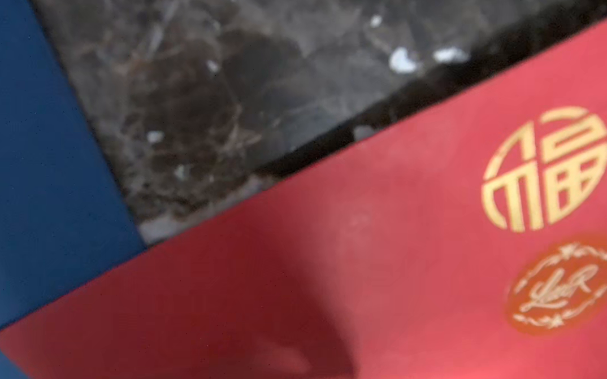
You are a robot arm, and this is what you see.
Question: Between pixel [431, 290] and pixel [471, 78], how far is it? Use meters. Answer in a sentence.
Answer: Taking depth into account, pixel [471, 78] and pixel [431, 290] are 0.043 m apart.

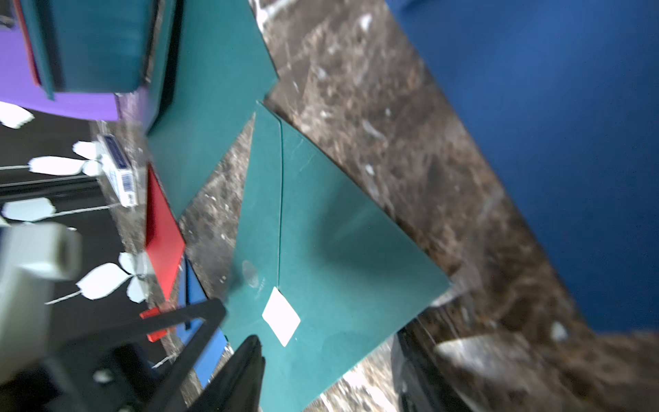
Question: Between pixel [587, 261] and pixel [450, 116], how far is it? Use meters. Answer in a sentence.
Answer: Taking depth into account, pixel [450, 116] and pixel [587, 261] are 0.047 m apart.

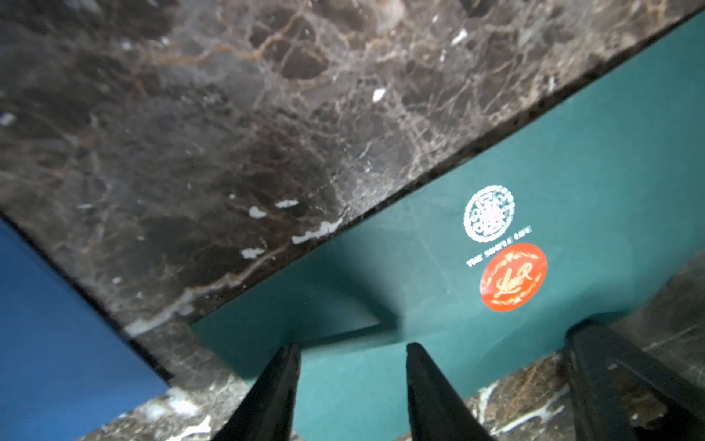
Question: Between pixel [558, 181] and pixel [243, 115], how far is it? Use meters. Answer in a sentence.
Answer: Taking depth into account, pixel [243, 115] and pixel [558, 181] are 0.114 m apart.

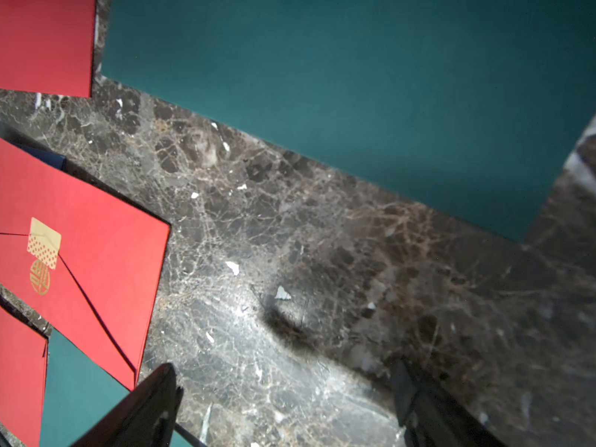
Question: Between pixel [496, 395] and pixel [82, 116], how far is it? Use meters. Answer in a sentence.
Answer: Taking depth into account, pixel [82, 116] and pixel [496, 395] are 0.248 m apart.

